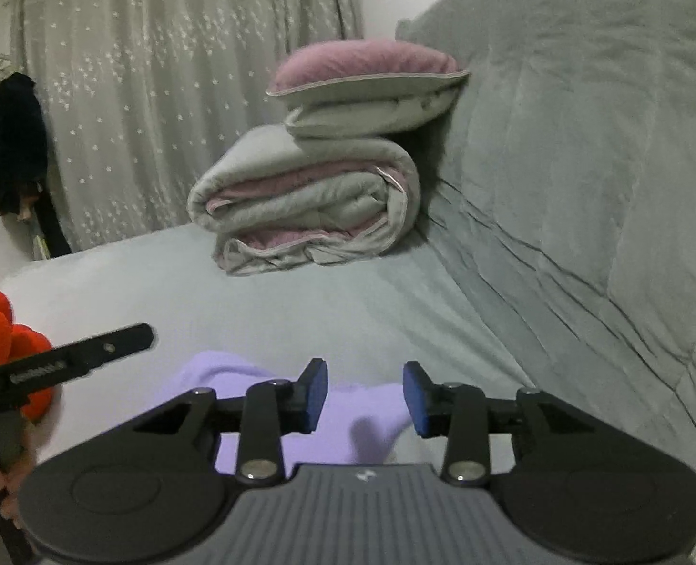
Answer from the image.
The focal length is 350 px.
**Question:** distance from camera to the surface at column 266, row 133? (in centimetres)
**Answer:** 78.6 centimeters

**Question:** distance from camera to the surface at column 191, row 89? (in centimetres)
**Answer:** 178.3 centimeters

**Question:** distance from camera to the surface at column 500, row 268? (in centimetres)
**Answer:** 54.6 centimeters

